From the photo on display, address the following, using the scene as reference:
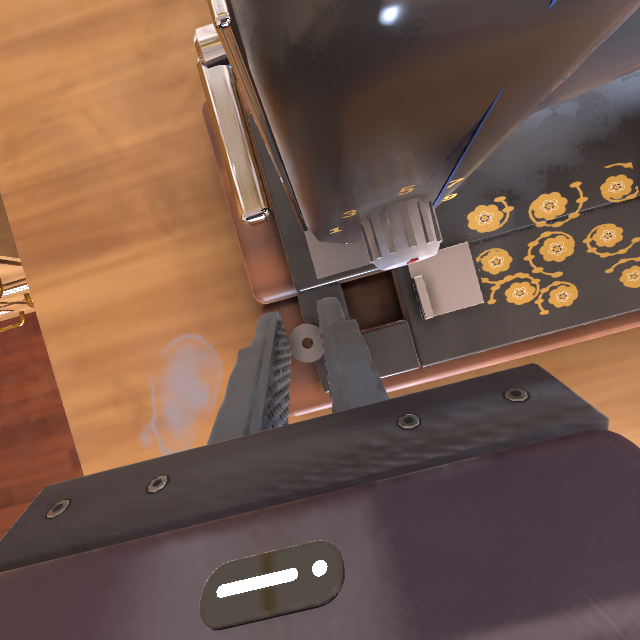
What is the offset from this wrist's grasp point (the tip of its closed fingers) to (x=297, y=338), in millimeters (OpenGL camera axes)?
(-3, -7, 1)

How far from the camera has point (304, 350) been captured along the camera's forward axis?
18.4 centimetres

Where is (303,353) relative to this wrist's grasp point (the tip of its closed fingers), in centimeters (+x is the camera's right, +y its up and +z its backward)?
(0.0, -1.4, 0.1)

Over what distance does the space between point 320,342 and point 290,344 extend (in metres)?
0.016

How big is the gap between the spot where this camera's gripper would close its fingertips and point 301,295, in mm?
36

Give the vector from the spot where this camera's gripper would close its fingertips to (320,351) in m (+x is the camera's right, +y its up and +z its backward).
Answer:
(0.009, -0.013, 0.001)

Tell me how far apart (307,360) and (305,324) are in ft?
0.062

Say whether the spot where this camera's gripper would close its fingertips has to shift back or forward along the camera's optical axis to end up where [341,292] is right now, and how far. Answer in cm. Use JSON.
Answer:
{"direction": "forward", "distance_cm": 3.1}

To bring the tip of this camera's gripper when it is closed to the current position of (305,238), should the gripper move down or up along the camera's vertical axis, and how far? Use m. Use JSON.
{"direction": "up", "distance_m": 0.053}

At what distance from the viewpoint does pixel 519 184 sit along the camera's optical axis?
0.209 meters

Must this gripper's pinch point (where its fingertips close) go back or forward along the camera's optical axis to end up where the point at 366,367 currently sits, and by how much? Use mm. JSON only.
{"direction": "back", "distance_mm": 77}

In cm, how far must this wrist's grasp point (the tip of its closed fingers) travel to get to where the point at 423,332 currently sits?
7.8

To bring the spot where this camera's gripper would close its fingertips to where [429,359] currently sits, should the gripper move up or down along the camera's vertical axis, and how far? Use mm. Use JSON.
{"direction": "down", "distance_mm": 21}

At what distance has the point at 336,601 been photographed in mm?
42

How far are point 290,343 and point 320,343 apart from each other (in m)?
0.016

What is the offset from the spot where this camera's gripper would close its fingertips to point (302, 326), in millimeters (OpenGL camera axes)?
(0, 0, 2)

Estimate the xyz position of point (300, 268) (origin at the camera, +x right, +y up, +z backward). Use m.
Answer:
(-0.012, 0.032, -0.216)

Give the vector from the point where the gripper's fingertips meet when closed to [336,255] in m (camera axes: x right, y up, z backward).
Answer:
(0.019, 0.043, -0.029)

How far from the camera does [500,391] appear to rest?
0.224 feet

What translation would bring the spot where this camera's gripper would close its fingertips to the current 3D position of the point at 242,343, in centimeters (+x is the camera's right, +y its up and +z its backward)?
(-5.4, -1.6, -9.7)
